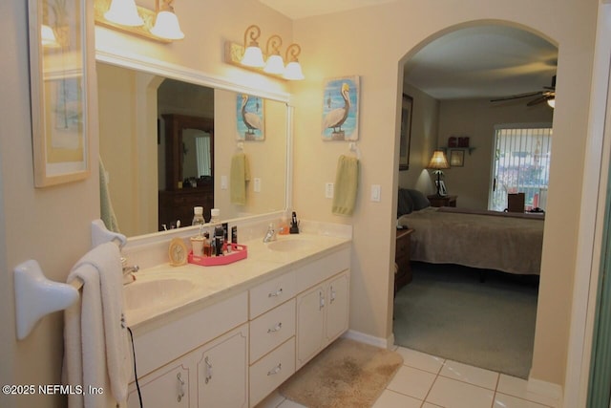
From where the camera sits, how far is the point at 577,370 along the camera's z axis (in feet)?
5.65

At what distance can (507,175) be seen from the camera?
7.81 m

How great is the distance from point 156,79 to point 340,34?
149 centimetres

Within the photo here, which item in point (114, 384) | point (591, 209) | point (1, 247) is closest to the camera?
point (1, 247)

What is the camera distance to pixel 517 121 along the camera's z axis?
750cm

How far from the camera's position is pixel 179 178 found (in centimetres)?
232

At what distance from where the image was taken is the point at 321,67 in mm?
3098

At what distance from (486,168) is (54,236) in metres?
8.03

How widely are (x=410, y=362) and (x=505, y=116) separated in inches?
248

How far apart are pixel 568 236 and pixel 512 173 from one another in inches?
236

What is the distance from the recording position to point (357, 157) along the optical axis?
9.86 feet

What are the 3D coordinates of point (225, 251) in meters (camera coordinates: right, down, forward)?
(-0.46, 0.28, 2.34)

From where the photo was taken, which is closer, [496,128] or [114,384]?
[114,384]

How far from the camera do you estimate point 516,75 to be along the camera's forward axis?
227 inches

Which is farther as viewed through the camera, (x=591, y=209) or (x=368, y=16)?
(x=368, y=16)

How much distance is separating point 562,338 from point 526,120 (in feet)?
19.7

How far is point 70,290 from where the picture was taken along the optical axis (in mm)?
808

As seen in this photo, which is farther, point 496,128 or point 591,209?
point 496,128

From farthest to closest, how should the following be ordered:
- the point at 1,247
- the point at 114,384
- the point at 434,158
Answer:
the point at 434,158 → the point at 114,384 → the point at 1,247

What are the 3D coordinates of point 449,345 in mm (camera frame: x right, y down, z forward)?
(1112, 1094, 3115)

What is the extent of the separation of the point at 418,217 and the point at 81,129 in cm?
450

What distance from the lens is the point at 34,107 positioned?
836mm

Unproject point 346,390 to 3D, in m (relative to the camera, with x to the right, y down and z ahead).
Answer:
(0.25, 1.15, 2.48)
